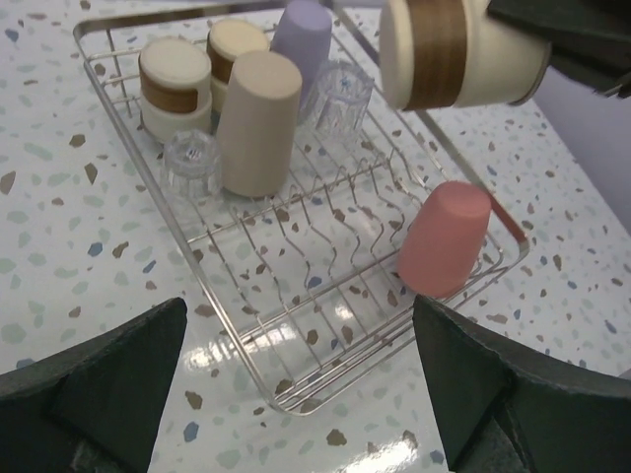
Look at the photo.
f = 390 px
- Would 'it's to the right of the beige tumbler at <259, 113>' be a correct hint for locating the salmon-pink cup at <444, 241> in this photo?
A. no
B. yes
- B
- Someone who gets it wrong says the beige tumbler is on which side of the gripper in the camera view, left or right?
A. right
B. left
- A
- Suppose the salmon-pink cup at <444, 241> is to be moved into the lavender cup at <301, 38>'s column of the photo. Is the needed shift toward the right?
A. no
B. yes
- A
